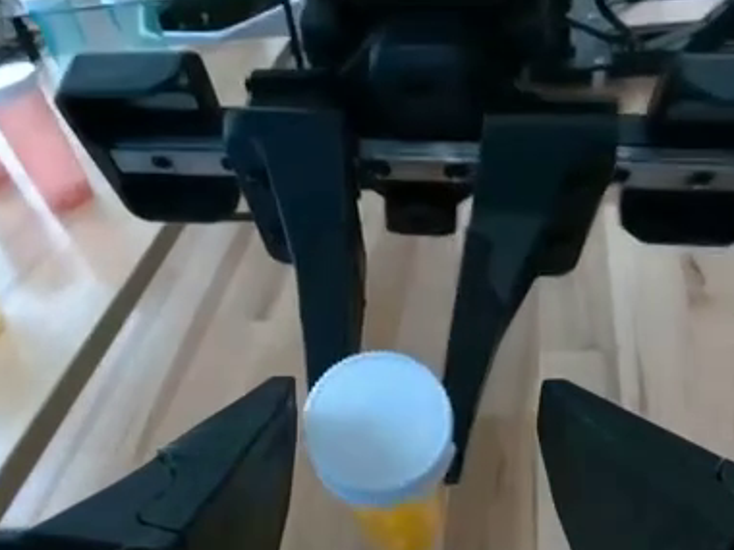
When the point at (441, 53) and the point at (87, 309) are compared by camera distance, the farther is the point at (87, 309).
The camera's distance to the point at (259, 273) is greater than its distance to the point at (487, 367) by 32.9 cm.
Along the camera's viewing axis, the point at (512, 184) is 13.9 cm out.
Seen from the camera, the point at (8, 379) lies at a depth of 21.3 cm.
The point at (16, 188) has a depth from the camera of 31.6 cm.
